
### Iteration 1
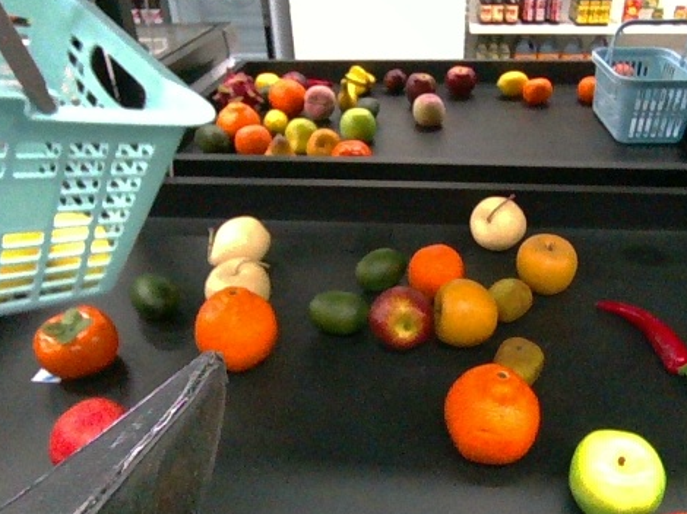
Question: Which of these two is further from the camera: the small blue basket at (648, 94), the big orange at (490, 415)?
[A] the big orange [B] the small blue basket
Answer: B

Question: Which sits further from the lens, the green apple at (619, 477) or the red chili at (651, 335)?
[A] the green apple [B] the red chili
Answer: B


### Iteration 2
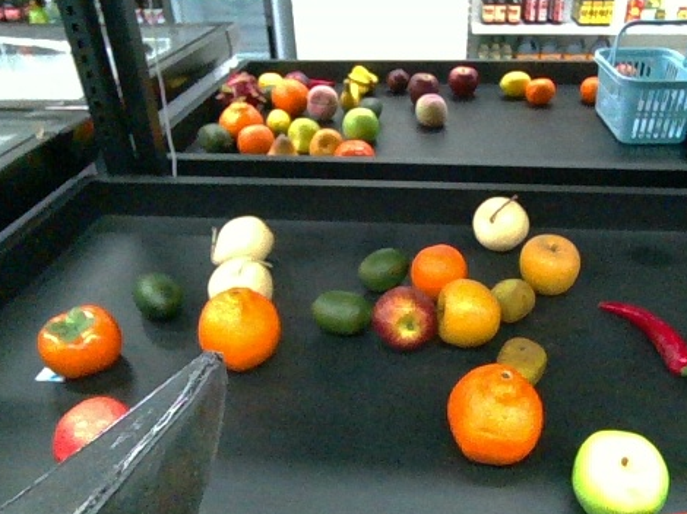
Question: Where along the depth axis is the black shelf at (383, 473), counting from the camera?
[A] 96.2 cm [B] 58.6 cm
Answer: B

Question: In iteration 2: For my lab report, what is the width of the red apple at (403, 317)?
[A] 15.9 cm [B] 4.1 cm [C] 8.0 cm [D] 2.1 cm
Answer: C

